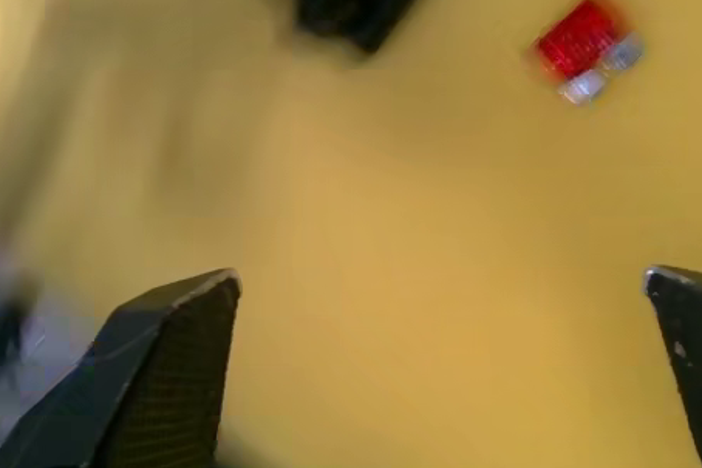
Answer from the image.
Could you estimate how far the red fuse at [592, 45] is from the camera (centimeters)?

12.2

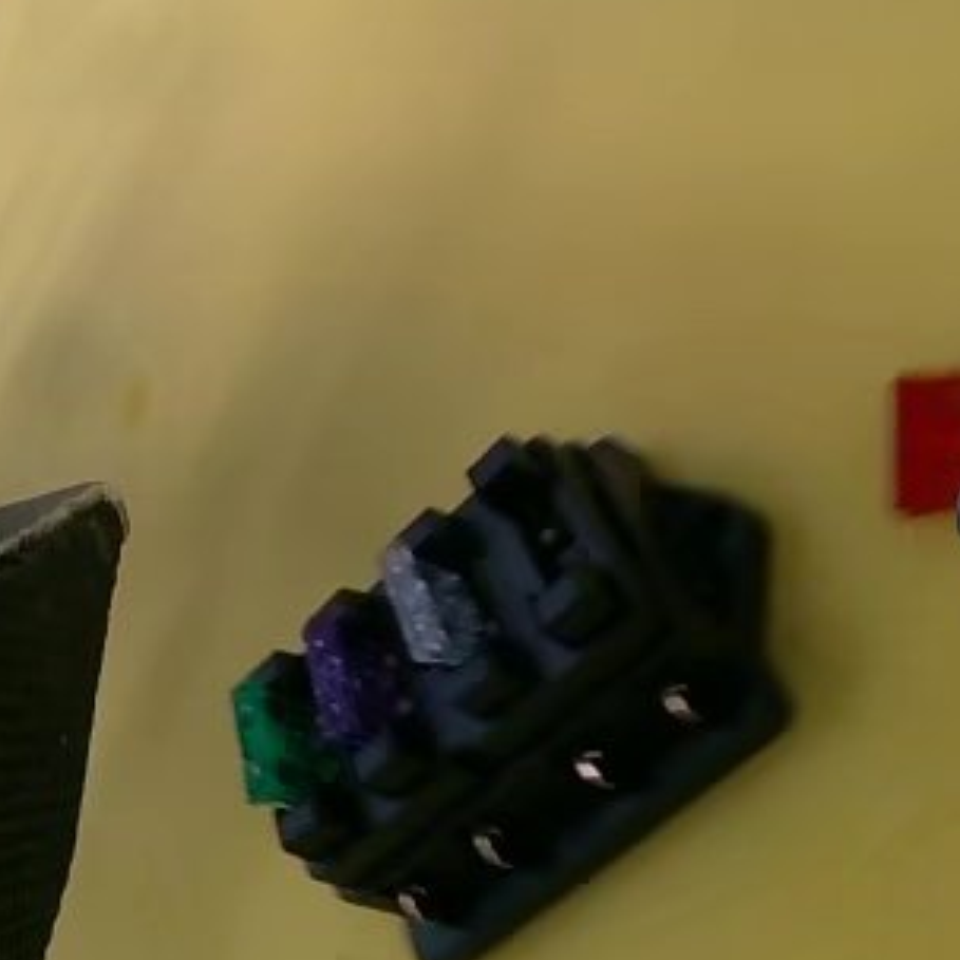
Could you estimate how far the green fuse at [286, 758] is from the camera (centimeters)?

16.3

